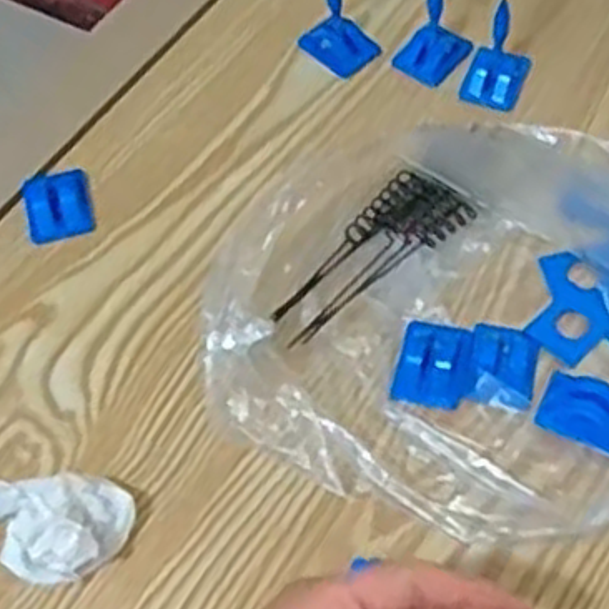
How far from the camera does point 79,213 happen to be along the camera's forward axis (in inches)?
24.37

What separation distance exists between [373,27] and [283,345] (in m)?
0.249

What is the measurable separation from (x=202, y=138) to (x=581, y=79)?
0.235m

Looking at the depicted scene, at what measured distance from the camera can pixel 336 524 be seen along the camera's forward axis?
0.514 metres

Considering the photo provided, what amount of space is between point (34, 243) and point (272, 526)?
0.691 ft

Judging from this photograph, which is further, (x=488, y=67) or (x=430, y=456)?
(x=488, y=67)

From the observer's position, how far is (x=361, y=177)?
1.989ft

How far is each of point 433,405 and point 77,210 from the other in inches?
9.02

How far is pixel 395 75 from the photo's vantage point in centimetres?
66.9

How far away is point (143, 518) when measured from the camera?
52.3cm

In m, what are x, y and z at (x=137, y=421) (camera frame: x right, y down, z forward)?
(-0.082, 0.057, 0.550)

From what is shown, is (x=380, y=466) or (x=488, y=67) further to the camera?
(x=488, y=67)

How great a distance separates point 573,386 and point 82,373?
0.247 meters

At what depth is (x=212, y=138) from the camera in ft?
2.127

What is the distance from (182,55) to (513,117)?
0.696ft

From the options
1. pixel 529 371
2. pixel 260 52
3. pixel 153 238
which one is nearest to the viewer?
pixel 529 371

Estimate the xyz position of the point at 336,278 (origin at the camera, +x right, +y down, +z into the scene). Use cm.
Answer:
(1.7, -1.4, 57.3)

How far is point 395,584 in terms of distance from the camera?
39.1 cm

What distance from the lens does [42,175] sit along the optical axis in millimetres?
630

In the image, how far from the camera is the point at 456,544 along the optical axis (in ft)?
1.651

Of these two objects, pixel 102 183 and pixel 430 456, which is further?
pixel 102 183

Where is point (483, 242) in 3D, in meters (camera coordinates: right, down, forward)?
(0.098, -0.034, 0.590)

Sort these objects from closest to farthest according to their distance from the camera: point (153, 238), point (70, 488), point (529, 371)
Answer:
1. point (70, 488)
2. point (529, 371)
3. point (153, 238)
